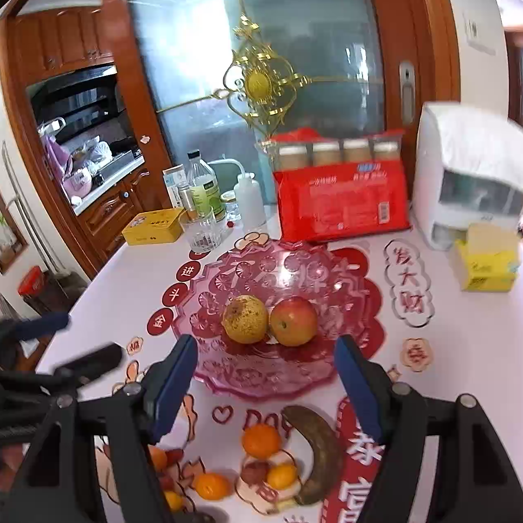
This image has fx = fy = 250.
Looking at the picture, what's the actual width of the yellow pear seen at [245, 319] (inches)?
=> 2.6 inches.
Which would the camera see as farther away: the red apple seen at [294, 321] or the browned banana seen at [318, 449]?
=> The red apple.
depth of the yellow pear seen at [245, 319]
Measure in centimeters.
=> 33.8 centimeters.
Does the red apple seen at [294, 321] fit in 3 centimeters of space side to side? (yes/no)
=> No.
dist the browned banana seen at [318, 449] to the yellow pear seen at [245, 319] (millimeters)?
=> 195 millimeters.
